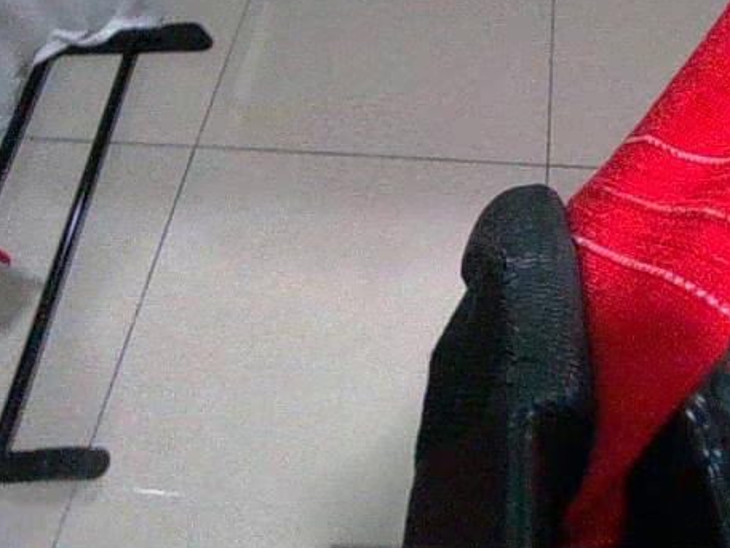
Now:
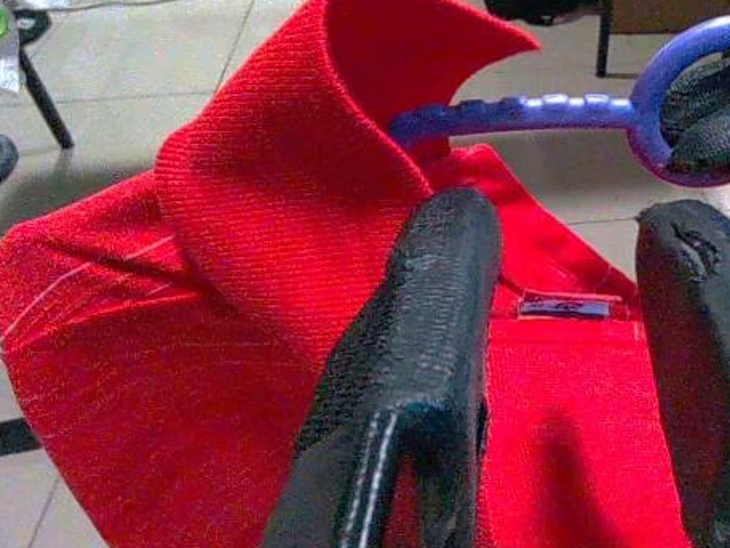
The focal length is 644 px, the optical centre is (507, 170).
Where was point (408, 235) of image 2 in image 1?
on the gripper
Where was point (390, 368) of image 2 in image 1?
on the gripper
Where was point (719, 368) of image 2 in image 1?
on the gripper
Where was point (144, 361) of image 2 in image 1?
out of view
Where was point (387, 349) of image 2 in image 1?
on the gripper
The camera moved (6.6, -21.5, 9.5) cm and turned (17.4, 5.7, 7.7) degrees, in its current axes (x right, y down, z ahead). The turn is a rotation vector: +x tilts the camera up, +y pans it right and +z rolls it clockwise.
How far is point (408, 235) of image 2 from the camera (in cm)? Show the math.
Match in image 1: it moves with the camera, so can't triangulate
Depth ≈ 7.9 cm
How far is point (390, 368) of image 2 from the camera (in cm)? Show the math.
Match in image 1: it moves with the camera, so can't triangulate
Depth ≈ 5.9 cm
